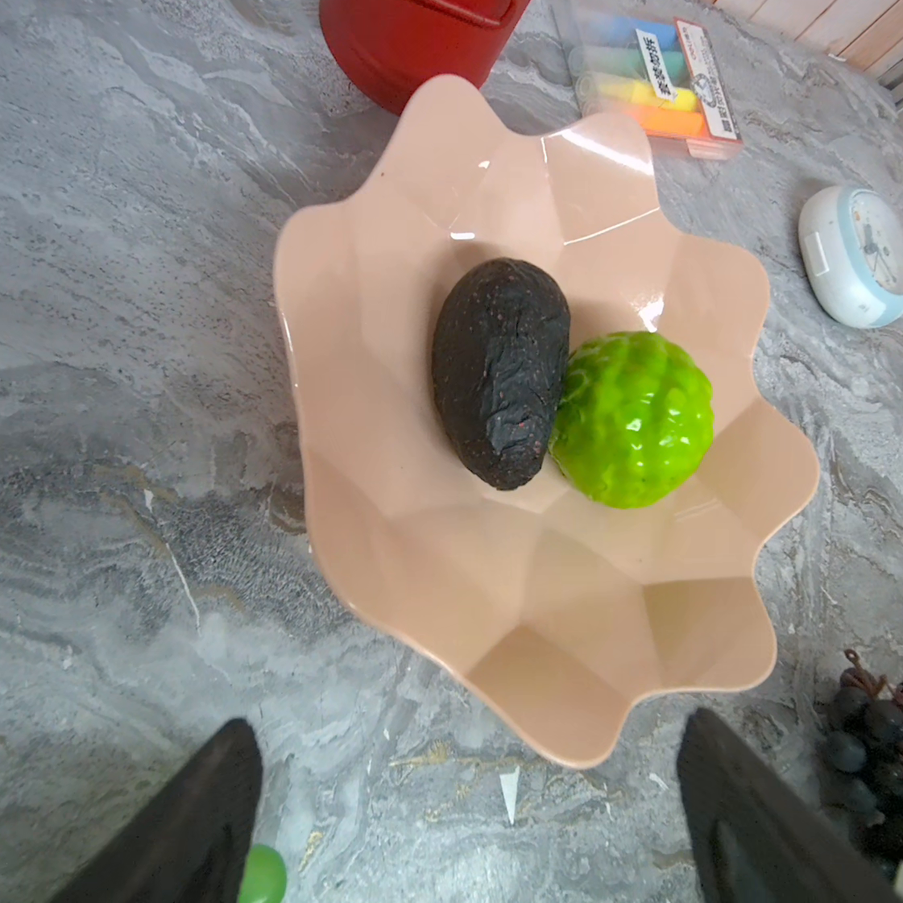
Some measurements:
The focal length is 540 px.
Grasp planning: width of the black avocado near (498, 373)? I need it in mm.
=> 57 mm
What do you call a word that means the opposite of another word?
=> An antonym.
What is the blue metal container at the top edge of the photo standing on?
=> It's red, and it's on a grey marbled surface.
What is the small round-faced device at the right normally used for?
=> Telling the time.
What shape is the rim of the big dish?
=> Wavy, like flower petals.
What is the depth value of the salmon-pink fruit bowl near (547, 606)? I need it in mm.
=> 232 mm
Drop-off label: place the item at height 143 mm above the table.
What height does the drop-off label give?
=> The label gives a height of 143 mm.
